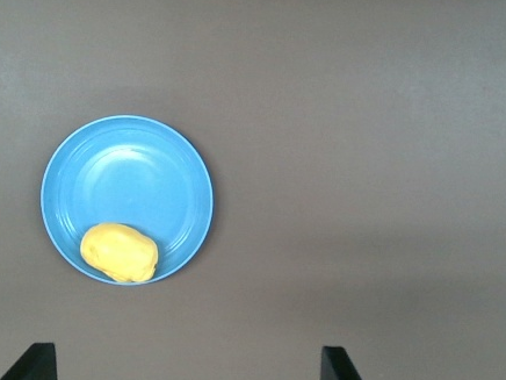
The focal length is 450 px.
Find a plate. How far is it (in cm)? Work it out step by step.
Position in the image: (128, 171)
Edges: (41, 200), (212, 200)
Size in the image = 212 - 41 = 171 px
Real size: about 19.9 cm
Depth = focal length * real size / size in the image = 450 * 19.9 / 171 = 52.4 cm
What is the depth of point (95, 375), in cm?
56.6
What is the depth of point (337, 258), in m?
0.563
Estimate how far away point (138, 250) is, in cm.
50.7
